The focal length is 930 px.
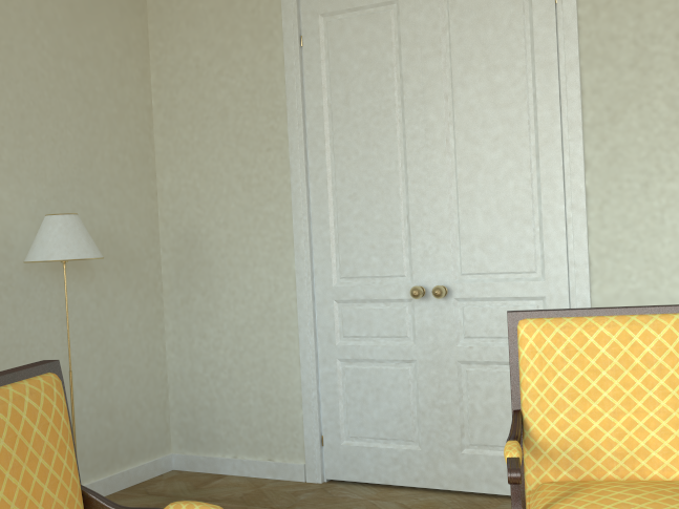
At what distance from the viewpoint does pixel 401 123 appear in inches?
194

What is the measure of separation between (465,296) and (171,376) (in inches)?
77.4

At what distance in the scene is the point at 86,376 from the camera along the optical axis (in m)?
5.07

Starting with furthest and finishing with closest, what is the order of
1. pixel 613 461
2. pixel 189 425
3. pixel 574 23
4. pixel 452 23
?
pixel 189 425 → pixel 452 23 → pixel 574 23 → pixel 613 461

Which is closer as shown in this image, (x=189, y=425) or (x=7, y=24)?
(x=7, y=24)

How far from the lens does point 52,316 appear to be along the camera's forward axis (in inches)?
191

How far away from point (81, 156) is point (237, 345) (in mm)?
1397

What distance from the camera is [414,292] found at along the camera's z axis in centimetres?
480

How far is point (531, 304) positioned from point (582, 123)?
92cm

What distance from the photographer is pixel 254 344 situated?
17.7ft

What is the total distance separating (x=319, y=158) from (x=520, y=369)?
2.37 m

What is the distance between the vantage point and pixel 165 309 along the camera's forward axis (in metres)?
5.68

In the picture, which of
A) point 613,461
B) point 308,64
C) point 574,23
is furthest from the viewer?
point 308,64

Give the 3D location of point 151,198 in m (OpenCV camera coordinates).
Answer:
(-1.14, -0.34, 5.62)

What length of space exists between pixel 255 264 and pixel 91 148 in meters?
1.13

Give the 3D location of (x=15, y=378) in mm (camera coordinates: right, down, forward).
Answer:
(-760, 290, 2161)

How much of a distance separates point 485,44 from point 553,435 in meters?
2.34

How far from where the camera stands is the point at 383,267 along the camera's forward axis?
5.00 metres

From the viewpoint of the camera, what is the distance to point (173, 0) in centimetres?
556

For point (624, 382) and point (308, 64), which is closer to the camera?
point (624, 382)

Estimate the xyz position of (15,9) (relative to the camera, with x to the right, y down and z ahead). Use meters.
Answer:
(-1.65, -1.25, 4.72)

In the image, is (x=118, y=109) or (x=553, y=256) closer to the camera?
(x=553, y=256)

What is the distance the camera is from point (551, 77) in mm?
4545
